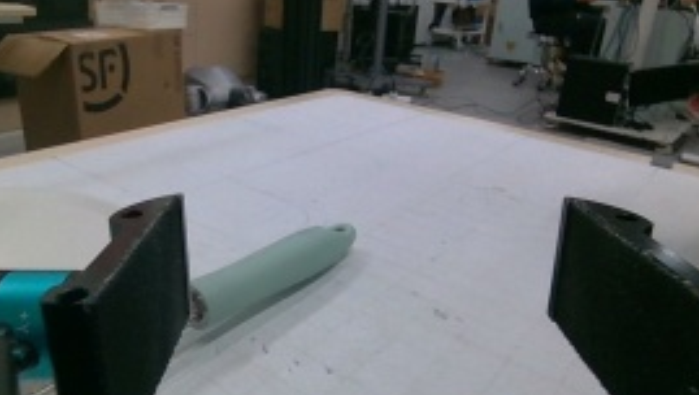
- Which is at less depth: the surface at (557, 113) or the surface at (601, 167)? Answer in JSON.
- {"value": "surface at (601, 167)"}
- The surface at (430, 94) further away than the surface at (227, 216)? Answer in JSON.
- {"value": true}
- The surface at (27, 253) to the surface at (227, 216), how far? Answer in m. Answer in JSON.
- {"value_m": 0.12}
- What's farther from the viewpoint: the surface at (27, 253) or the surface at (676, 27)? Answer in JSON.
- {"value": "surface at (676, 27)"}
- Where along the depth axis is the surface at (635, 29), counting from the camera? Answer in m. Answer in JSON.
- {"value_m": 3.38}
